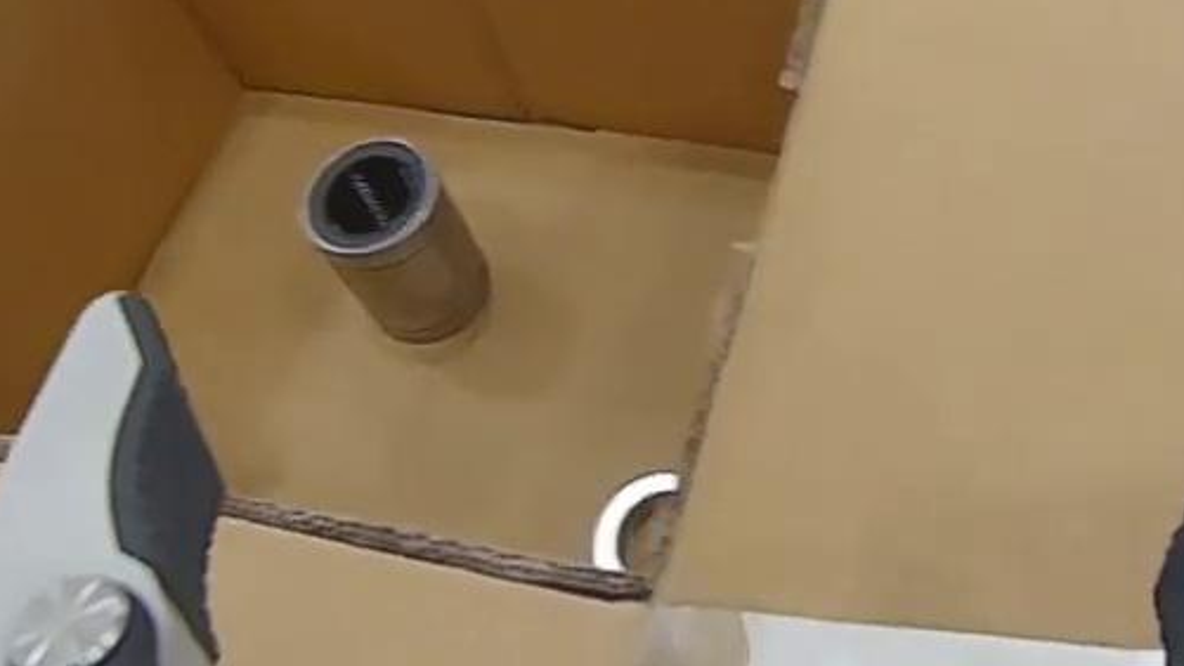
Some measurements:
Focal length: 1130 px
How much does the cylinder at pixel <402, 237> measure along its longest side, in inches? I'd say 3.3 in.
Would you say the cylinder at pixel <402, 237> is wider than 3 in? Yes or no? No
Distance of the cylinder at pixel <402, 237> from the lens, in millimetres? That's 399 mm.
